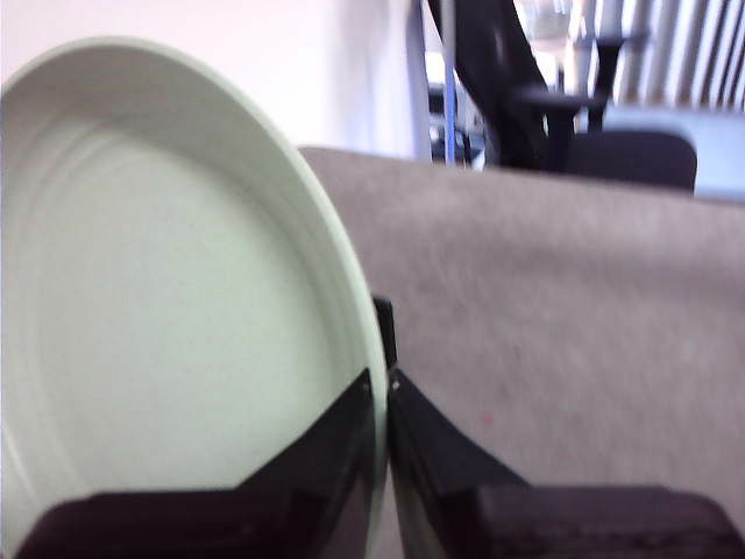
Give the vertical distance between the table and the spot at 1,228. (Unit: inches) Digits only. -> 12.2
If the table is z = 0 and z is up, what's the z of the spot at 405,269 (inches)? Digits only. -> 0.0
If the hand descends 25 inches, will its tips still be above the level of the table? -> no
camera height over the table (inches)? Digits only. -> 15.4
